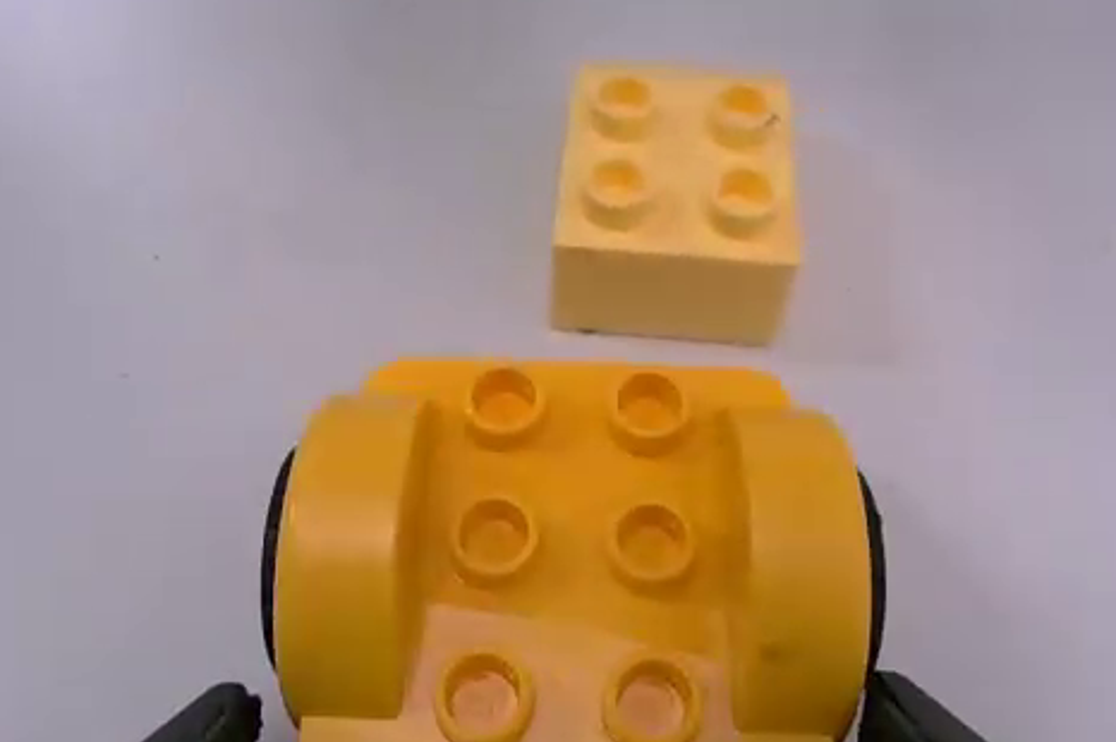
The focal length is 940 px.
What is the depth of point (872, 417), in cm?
12.7
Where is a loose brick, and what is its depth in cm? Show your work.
Position in the image: (671, 204)
Edge pixels: (669, 339), (692, 69)
Span in the image = sqrt((692 - 669)^2 + (339 - 69)^2) = 271 px
Actual span ≈ 3.9 cm
Depth = focal length * actual span / span in the image = 940 * 3.9 / 271 = 13.5 cm
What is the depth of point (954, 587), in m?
0.12
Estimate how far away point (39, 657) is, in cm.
11.2
